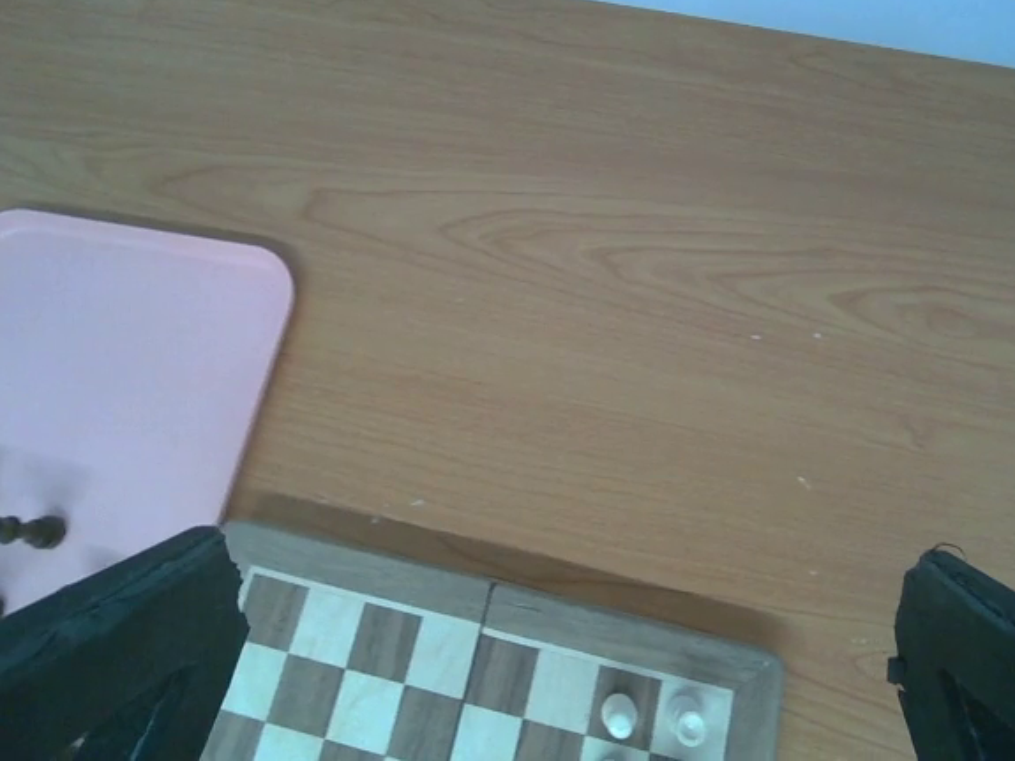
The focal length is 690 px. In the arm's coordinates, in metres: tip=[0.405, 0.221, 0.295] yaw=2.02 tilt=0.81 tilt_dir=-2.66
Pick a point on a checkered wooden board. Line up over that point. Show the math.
Checkered wooden board: pixel (530, 610)
Spot straight below the gripper: (594, 594)
Offset right in the image ≈ -0.030 m
Offset up in the image ≈ -0.008 m
Image right, in the arm's axes = (cos(yaw), sin(yaw)) = (cos(2.02), sin(2.02)) = (-0.434, 0.901)
Image up, in the arm's axes = (-sin(yaw), cos(yaw)) = (-0.901, -0.434)
Move = offset right × image right + offset up × image up = -0.030 × (-0.434, 0.901) + (-0.008) × (-0.901, -0.434) = (0.020, -0.024) m
New position = tip + move = (0.405, 0.221) + (0.020, -0.024) = (0.425, 0.197) m
Distance to move = √(0.020² + (-0.024)²) = 0.031 m
Lined up to begin with (within 0.02 m)? 0.031 ≥ 0.02, so no
